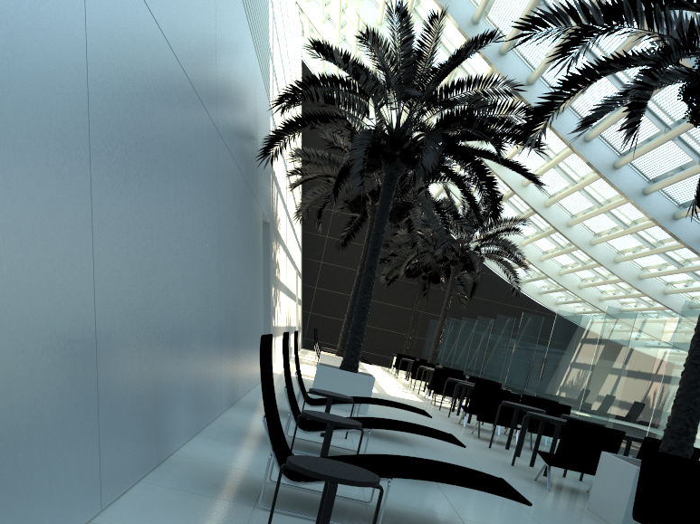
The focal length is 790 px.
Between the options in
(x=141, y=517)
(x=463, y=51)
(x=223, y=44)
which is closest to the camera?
(x=141, y=517)

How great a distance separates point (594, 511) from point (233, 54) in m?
7.45

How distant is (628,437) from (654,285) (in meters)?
16.8

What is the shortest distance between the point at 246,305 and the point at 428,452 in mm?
4005

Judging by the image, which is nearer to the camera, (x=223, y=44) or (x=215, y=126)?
(x=215, y=126)

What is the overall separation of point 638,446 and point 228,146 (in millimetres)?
7285

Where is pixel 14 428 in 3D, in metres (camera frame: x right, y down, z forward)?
(-1.37, 0.67, 3.12)

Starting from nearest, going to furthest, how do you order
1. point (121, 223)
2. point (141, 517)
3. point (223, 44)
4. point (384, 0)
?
point (141, 517) < point (121, 223) < point (223, 44) < point (384, 0)

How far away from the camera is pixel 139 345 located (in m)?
5.32

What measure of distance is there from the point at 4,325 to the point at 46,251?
61 cm

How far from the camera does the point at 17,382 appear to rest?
3.18 meters

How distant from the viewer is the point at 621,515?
7.45 m

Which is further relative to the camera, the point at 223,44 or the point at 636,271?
the point at 636,271

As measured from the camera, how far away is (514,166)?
14103 mm

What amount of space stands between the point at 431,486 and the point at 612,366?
6705 millimetres

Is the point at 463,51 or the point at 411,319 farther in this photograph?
the point at 411,319

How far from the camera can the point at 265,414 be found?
516cm

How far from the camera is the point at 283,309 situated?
22755mm

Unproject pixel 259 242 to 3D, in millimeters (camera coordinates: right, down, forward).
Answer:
(-1677, -332, 14910)

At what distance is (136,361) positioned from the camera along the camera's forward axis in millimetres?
5195

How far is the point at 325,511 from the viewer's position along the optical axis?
13.5 feet

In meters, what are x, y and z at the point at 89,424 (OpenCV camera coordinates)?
(-1.39, 0.86, 4.10)

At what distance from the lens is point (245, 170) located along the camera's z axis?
12652mm
